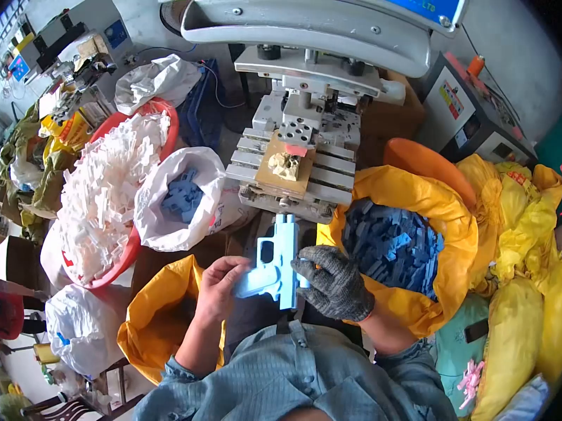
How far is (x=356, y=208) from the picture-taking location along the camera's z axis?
2.043ft

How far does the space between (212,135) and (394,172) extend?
1280 mm

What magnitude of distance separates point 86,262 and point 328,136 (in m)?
0.97

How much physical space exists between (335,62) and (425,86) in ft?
4.07

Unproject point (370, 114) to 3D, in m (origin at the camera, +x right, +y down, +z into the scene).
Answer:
(0.546, -0.577, 1.137)

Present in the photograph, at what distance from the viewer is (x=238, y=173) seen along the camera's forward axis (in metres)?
0.39

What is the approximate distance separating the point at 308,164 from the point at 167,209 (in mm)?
798

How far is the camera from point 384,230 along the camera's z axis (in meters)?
0.65

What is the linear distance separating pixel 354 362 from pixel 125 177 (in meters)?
0.91

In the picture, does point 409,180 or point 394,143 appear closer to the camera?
point 409,180

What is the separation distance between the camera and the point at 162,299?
1.968 feet

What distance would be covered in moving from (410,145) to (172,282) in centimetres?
88.4

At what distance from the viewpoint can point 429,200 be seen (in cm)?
47.7

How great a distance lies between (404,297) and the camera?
18.16 inches

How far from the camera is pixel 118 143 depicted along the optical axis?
741 mm

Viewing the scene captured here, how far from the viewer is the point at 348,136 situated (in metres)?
0.53

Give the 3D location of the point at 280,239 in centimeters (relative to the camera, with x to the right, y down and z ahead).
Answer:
(0.0, 4.3, 32.6)

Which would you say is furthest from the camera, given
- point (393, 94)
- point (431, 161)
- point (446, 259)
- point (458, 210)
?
point (393, 94)

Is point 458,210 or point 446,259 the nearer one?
point 458,210

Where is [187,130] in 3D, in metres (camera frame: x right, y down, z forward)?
(-0.520, -0.453, 1.077)

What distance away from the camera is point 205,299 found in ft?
0.99

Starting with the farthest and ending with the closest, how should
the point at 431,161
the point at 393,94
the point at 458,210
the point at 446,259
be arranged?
the point at 393,94 → the point at 431,161 → the point at 446,259 → the point at 458,210
